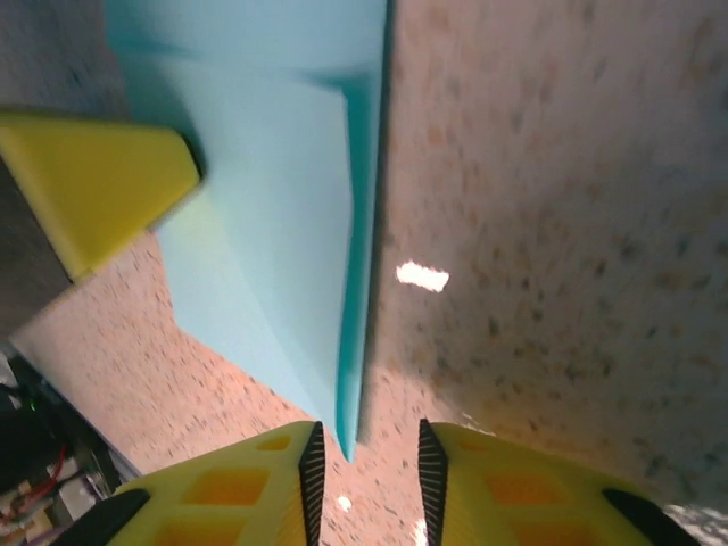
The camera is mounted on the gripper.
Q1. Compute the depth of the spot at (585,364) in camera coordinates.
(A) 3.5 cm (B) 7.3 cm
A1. B

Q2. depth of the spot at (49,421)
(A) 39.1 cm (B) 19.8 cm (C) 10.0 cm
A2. A

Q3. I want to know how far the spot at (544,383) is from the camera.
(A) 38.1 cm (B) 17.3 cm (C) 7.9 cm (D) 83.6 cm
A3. C

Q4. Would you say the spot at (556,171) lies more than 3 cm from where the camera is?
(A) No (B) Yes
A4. B

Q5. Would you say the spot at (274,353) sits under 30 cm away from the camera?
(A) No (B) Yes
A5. B

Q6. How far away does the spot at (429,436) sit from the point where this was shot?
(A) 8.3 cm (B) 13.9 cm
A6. A

